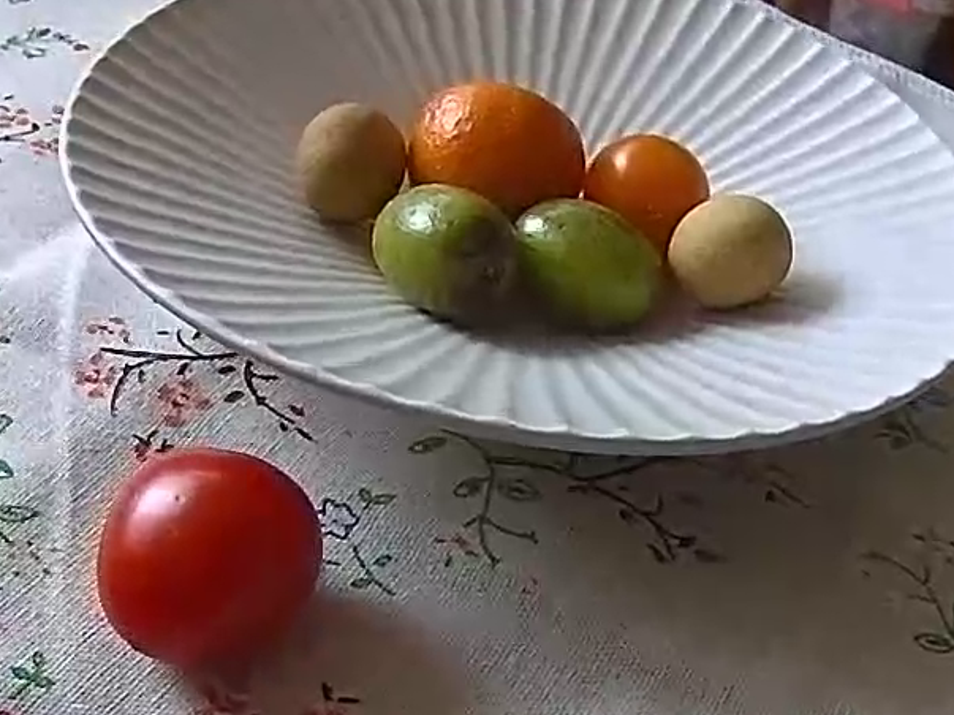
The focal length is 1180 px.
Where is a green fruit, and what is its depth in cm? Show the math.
Position in the image: (594, 272)
Opposite edges: (532, 210), (641, 319)
Span in the image = √((641 - 532)² + (319 - 210)²) = 154 px
Real span ≈ 3.2 cm
Depth = focal length × real span / span in the image = 1180 × 3.2 / 154 = 24.5 cm
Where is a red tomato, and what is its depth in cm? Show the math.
Position in the image: (208, 551)
Opposite edges: (161, 661), (254, 457)
Span in the image = √((254 - 161)² + (661 - 457)²) = 224 px
Real span ≈ 3.6 cm
Depth = focal length × real span / span in the image = 1180 × 3.6 / 224 = 19.0 cm
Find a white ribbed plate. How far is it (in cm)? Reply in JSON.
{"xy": [181, 130], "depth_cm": 25.4}
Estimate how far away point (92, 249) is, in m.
0.263
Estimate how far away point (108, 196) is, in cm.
21.9
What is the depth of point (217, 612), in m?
0.182
